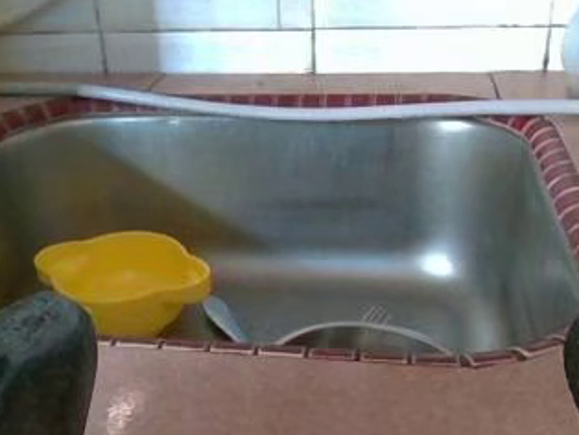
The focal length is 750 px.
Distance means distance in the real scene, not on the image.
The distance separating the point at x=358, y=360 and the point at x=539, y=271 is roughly 0.195 m.
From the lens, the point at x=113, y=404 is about 0.255 m away.
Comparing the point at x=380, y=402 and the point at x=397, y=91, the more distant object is the point at x=397, y=91.
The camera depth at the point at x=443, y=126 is 0.559 m.
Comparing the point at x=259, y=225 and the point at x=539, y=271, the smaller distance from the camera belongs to the point at x=539, y=271.
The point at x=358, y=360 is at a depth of 0.273 m.
